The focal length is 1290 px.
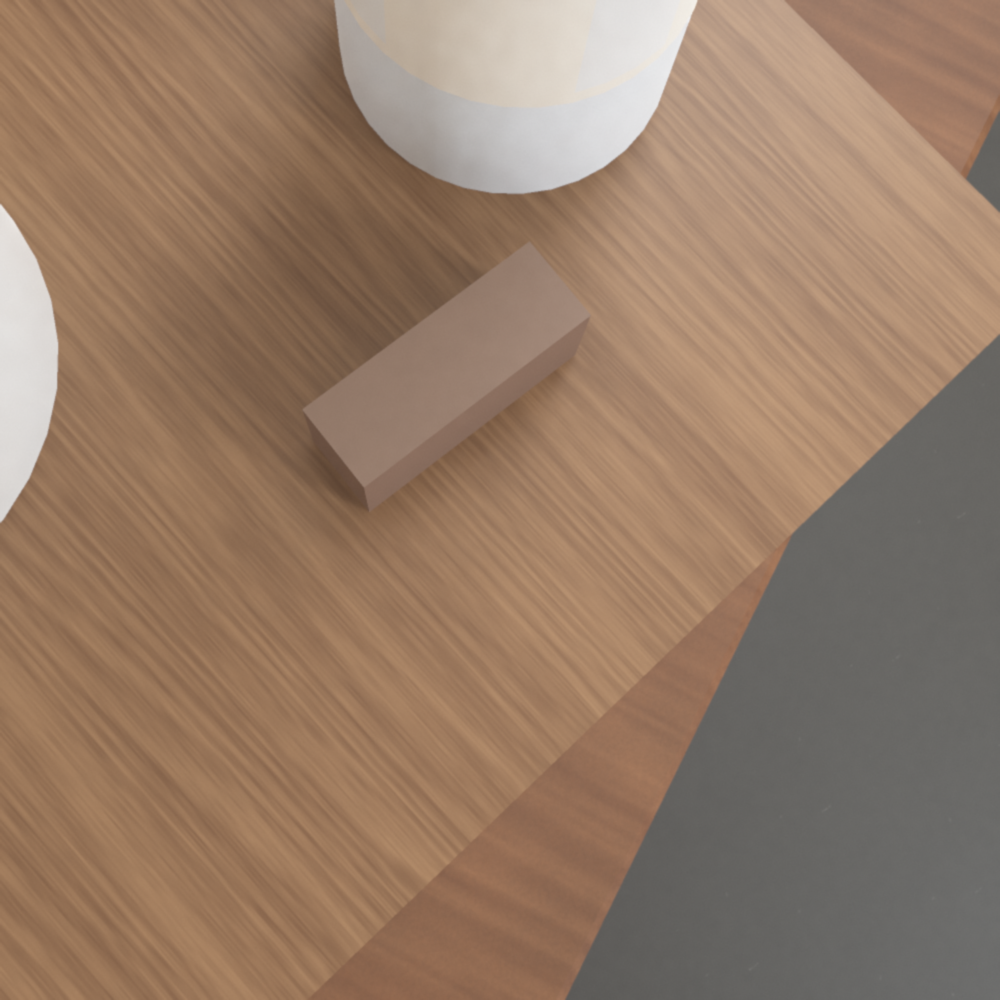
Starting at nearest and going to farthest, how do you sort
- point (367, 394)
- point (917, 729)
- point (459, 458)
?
point (367, 394)
point (459, 458)
point (917, 729)

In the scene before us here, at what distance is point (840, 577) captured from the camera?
123.3 cm

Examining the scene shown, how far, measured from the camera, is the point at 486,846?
0.26 meters

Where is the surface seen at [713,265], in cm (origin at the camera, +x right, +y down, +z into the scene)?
(4.8, -5.2, 28.9)

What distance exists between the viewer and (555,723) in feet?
0.88

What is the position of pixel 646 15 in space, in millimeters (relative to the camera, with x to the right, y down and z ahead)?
(26, -86, 229)

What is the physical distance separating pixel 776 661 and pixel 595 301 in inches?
38.53

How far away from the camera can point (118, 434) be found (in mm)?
273

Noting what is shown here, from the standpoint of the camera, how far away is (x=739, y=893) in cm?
117.3

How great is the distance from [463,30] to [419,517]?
3.90 inches

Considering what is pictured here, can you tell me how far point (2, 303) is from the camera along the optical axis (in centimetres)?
23.9

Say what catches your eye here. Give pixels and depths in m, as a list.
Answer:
- block [447,376]: 0.252 m

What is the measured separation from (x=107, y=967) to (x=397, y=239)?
0.16 meters

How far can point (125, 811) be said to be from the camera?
259 mm

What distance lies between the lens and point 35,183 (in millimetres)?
283

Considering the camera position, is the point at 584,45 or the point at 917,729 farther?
the point at 917,729

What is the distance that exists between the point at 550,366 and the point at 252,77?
3.76 inches

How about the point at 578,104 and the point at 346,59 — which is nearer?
the point at 578,104
